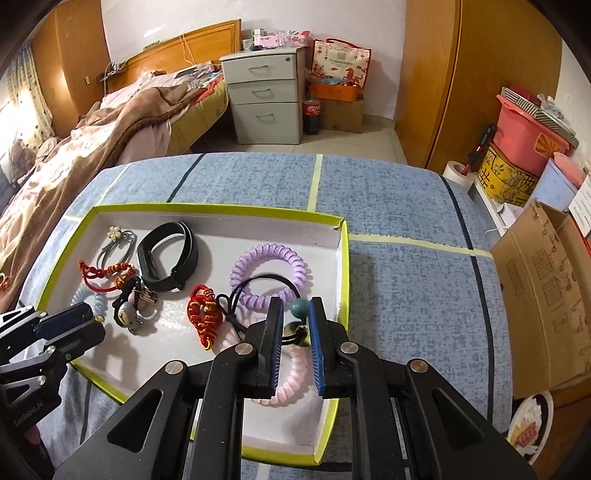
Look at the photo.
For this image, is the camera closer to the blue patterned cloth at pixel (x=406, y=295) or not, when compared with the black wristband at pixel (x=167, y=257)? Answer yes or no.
Yes
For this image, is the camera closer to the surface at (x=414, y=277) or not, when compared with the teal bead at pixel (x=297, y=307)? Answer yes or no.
No
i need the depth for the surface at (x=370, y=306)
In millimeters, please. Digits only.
146
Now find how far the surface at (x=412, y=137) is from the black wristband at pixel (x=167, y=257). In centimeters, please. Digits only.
120.4
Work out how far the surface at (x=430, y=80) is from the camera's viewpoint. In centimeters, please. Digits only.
61.5
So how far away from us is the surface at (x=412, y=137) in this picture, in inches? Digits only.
37.6
